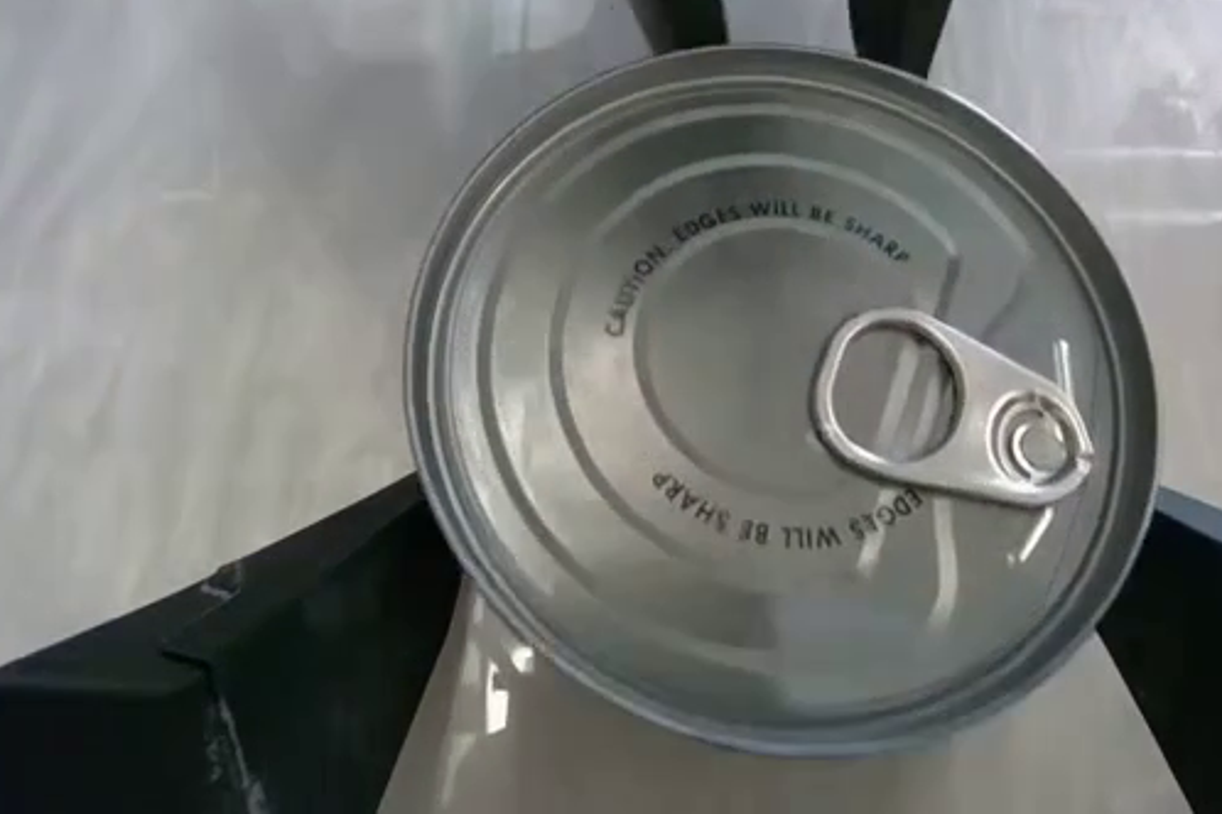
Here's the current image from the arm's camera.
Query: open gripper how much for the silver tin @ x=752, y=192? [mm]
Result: Roughly 76 mm
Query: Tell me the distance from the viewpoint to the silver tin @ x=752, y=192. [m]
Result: Roughly 0.089 m
